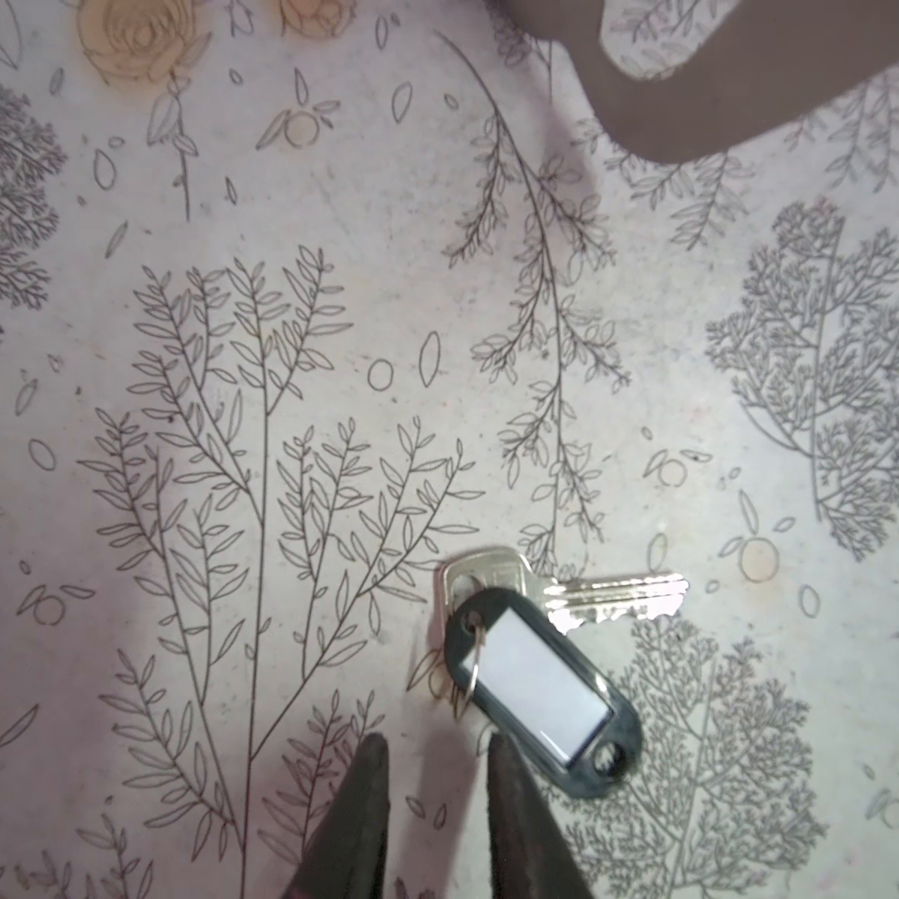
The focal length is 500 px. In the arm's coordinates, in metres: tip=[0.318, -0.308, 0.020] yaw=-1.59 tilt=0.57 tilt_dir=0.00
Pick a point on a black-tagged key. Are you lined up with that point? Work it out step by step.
Black-tagged key: at (541, 691)
Where the gripper would land: (438, 738)
Offset right in the image ≈ 0.021 m
Offset up in the image ≈ 0.009 m
Image right, in the arm's axes = (cos(yaw), sin(yaw)) = (cos(-1.59), sin(-1.59)) = (-0.019, -1.000)
Image up, in the arm's axes = (-sin(yaw), cos(yaw)) = (1.000, -0.019)
Move = offset right × image right + offset up × image up = 0.021 × (-0.019, -1.000) + 0.009 × (1.000, -0.019) = (0.009, -0.021) m
Target = tip + move = (0.318, -0.308) + (0.009, -0.021) = (0.327, -0.329) m
Distance to move = √(0.009² + (-0.021)²) = 0.023 m
Lined up (within 0.02 m)? 0.023 ≥ 0.02, so no
